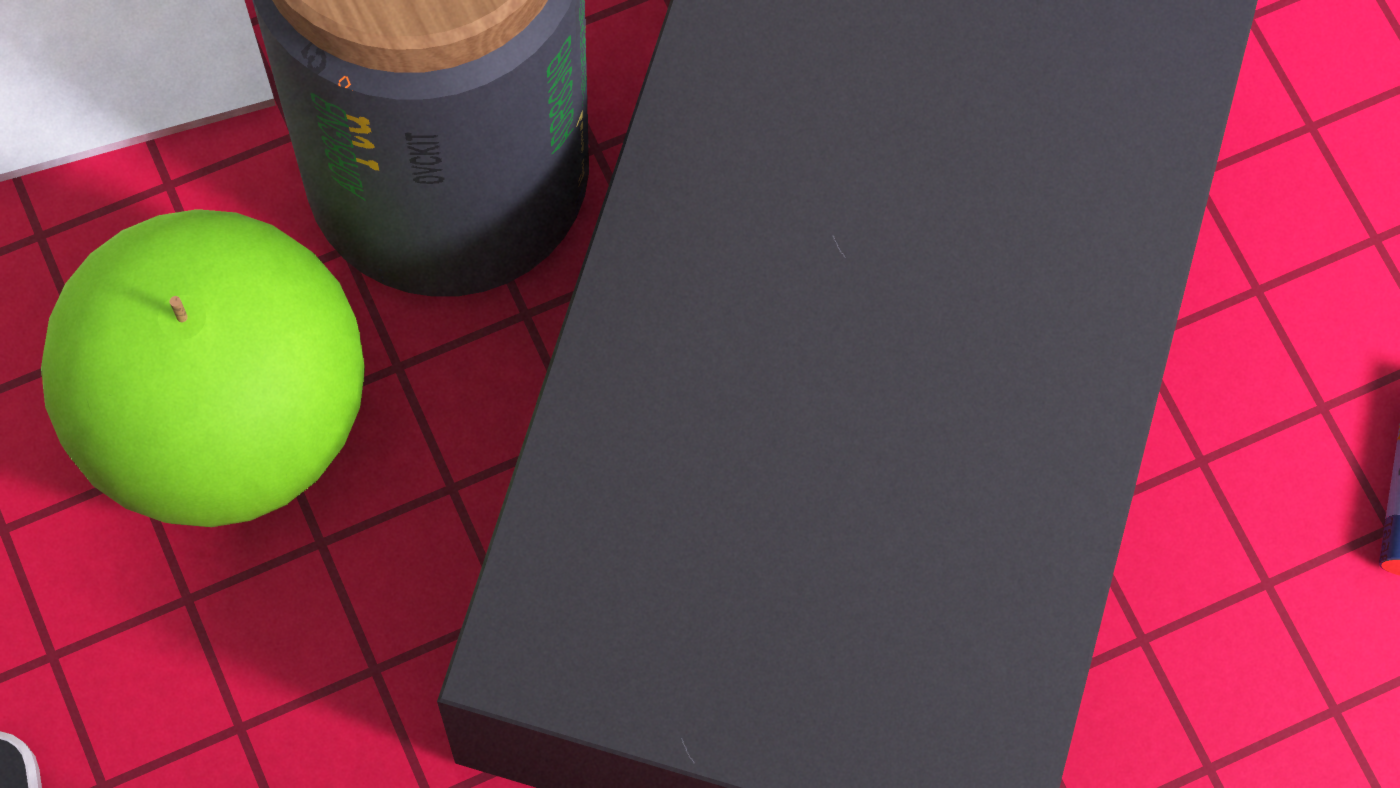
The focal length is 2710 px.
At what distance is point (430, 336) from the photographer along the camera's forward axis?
0.690 m

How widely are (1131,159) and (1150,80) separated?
2.1cm

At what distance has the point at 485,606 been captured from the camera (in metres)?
0.595

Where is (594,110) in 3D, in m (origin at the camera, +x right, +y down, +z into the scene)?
(-0.028, -0.075, 0.712)

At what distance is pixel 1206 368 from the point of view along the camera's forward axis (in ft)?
2.273

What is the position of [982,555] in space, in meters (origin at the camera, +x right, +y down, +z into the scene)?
(0.063, 0.036, 0.602)

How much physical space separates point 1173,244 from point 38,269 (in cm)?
28.7

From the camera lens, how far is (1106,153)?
0.634 meters

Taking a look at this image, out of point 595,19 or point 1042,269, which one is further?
point 595,19

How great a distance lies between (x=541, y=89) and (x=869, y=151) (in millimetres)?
82

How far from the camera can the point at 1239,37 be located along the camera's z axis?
25.41 inches

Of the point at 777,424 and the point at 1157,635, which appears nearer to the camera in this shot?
the point at 777,424

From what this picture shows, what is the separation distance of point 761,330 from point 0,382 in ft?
0.661

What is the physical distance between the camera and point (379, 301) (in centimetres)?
69.2

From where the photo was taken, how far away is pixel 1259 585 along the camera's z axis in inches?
26.55

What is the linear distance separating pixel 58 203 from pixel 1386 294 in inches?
13.56

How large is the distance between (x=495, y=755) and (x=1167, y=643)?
170mm

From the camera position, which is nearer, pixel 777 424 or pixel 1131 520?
pixel 777 424

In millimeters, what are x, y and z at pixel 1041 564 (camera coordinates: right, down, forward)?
(76, 38, 601)

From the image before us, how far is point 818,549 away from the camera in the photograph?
0.601 metres

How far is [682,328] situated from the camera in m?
0.617

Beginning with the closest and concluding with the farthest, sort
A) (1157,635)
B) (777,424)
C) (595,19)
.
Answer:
(777,424) → (1157,635) → (595,19)

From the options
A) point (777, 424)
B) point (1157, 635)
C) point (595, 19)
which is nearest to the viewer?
point (777, 424)
